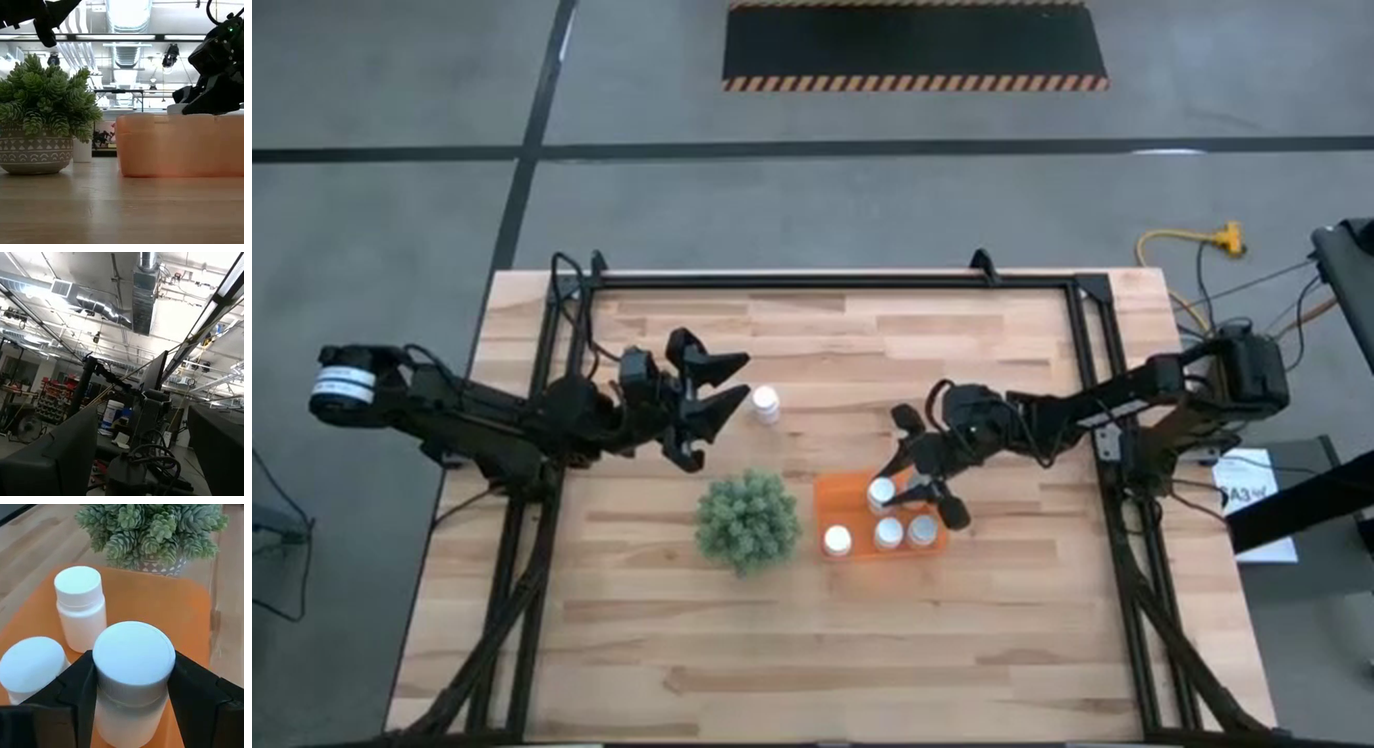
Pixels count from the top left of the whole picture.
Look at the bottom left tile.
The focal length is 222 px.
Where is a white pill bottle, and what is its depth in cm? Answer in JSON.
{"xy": [133, 682], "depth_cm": 8.5}
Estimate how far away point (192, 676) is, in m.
0.079
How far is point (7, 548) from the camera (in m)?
0.347
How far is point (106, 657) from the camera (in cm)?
9.3
